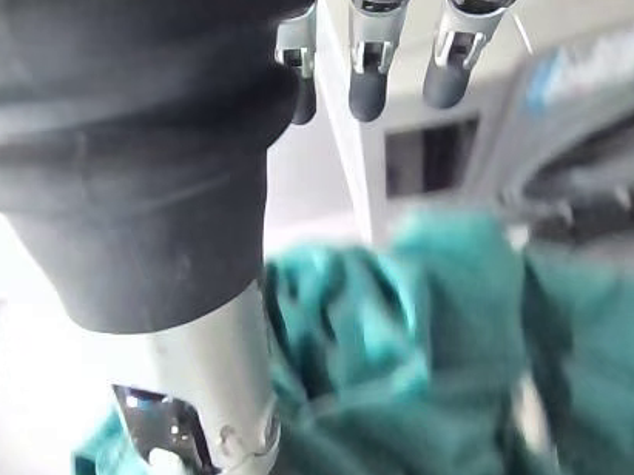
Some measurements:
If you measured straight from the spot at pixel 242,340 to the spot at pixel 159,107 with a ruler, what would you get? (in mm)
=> about 43 millimetres
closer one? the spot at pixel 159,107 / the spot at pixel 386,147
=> the spot at pixel 159,107
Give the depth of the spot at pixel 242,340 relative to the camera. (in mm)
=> about 80 millimetres
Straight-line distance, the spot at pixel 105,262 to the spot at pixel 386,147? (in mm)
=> about 354 millimetres
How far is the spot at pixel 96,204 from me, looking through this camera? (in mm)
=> about 58 millimetres
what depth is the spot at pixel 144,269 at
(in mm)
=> about 66 millimetres
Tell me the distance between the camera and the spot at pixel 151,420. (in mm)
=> about 81 millimetres
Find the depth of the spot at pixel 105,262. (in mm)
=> about 65 millimetres
